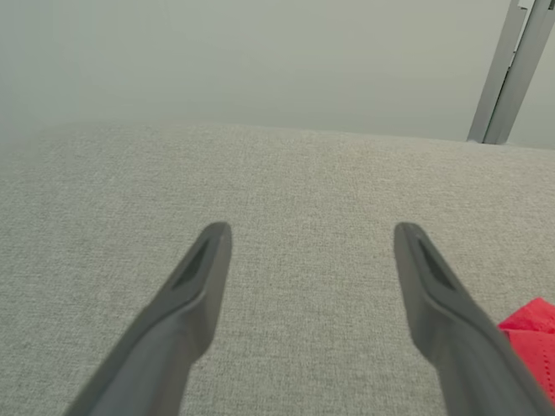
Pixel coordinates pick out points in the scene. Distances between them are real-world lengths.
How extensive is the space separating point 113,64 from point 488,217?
2.104 feet

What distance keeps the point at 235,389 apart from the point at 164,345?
13.2cm

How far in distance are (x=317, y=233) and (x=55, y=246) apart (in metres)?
0.170

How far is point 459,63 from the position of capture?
2.128 ft

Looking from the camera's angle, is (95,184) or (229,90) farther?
(229,90)

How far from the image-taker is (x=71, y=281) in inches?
9.49

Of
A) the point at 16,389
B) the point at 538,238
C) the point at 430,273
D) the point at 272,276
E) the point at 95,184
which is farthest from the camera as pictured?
the point at 95,184

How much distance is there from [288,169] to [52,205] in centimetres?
18.2

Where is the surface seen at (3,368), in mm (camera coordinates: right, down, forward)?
(-131, 77, 197)

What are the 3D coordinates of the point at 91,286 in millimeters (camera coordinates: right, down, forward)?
(-106, 45, 237)

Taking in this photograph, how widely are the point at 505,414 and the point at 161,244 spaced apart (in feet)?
0.765

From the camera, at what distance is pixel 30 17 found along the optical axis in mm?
666

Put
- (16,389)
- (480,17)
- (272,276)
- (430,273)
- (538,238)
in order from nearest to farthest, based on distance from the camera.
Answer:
(430,273) → (16,389) → (272,276) → (538,238) → (480,17)

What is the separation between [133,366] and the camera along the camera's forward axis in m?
0.066

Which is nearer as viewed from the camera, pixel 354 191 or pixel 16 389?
pixel 16 389

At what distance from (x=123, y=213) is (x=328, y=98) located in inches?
19.42

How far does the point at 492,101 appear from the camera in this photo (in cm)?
68.1

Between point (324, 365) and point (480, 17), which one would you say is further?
point (480, 17)

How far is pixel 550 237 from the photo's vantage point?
0.278m

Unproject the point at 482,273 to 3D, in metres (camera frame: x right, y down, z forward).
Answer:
(0.128, 0.041, 0.248)

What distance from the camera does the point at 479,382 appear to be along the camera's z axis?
2.52 inches

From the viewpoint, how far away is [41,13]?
663mm

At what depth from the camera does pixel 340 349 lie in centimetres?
20.4
